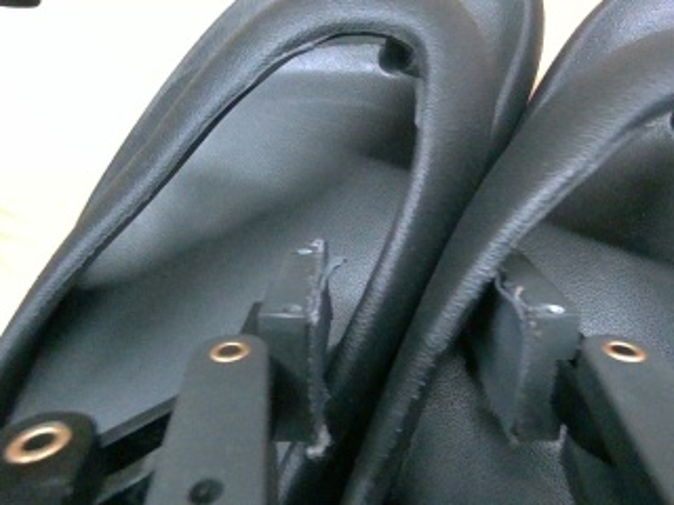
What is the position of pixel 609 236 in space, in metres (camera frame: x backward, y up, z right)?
(-0.104, 0.004, 0.064)

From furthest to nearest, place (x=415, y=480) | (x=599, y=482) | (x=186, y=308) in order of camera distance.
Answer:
(x=186, y=308) > (x=415, y=480) > (x=599, y=482)

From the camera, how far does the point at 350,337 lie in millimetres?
85

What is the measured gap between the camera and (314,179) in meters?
0.146

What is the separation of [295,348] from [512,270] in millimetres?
41

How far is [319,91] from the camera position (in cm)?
15.4

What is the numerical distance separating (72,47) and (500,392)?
245mm

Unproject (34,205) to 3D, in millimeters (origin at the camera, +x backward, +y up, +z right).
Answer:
(-196, 20, -125)

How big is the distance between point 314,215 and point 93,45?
159 mm

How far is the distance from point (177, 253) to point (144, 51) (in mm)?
110

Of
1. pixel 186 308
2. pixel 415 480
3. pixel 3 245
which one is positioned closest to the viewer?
pixel 415 480

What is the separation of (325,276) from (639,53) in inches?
2.63

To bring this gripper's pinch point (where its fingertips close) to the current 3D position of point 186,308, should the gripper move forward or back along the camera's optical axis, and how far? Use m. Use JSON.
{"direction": "forward", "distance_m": 0.035}

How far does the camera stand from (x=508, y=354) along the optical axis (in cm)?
7.4

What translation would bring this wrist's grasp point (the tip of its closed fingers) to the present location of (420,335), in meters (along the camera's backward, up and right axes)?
(0.025, -0.009, 0.001)

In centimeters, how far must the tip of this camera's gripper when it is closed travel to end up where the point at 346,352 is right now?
3.3

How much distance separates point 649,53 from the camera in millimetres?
76

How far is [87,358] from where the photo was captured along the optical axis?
0.148 meters

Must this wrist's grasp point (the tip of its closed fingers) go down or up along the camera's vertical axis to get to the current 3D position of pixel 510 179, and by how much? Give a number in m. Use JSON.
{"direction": "up", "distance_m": 0.019}

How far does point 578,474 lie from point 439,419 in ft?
0.150

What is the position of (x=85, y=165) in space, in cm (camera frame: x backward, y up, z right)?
(-19.6, 3.6, -10.5)

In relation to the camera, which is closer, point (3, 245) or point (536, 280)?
point (536, 280)

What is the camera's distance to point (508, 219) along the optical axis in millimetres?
71

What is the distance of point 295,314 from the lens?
0.073 m

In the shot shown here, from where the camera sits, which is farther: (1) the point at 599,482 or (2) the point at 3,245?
(2) the point at 3,245

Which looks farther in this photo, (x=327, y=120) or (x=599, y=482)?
(x=327, y=120)

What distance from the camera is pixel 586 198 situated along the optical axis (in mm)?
110
